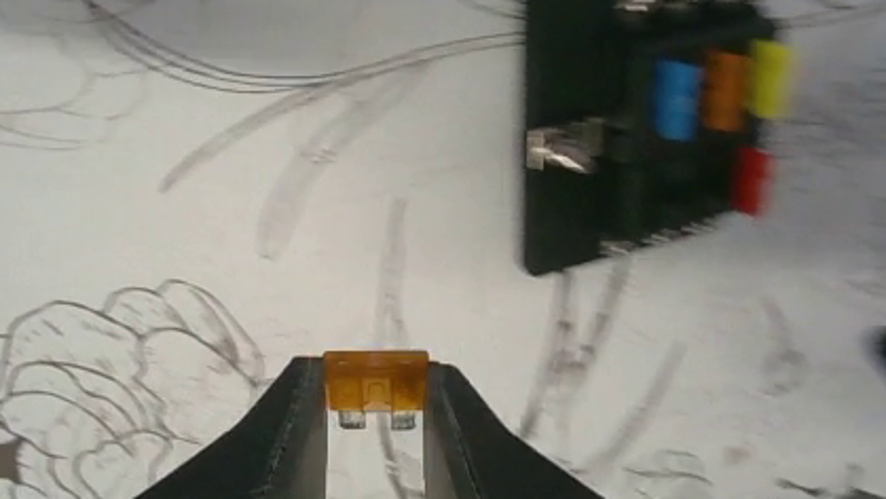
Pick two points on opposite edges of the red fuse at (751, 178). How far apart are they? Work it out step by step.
True size ≈ 1.9 cm
Opposite edges: (751, 149), (751, 214)
Apparent size = 214 − 149 = 65 px
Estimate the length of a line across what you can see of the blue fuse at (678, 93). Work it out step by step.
True size ≈ 2.0 cm
Opposite edges: (678, 62), (678, 140)
Apparent size = 140 − 62 = 78 px
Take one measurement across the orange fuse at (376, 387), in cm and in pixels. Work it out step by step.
True size ≈ 1.1 cm
Opposite edges: (376, 352), (376, 411)
Apparent size = 411 − 352 = 59 px
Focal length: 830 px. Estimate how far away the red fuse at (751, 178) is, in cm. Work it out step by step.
Depth = focal length × true size ÷ apparent size = 830 × 1.9 ÷ 65 = 24.3 cm
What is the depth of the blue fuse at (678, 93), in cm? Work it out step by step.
Depth = focal length × true size ÷ apparent size = 830 × 2.0 ÷ 78 = 21.3 cm
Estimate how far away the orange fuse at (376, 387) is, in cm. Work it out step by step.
Depth = focal length × true size ÷ apparent size = 830 × 1.1 ÷ 59 = 15.5 cm
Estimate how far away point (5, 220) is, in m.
0.194
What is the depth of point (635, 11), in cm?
21.7
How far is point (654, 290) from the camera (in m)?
0.279
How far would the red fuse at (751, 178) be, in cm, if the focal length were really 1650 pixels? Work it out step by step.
Depth = focal length × true size ÷ apparent size = 1650 × 1.9 ÷ 65 = 48.2 cm
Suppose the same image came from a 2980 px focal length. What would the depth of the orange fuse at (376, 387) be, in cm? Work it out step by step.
Depth = focal length × true size ÷ apparent size = 2980 × 1.1 ÷ 59 = 55.6 cm
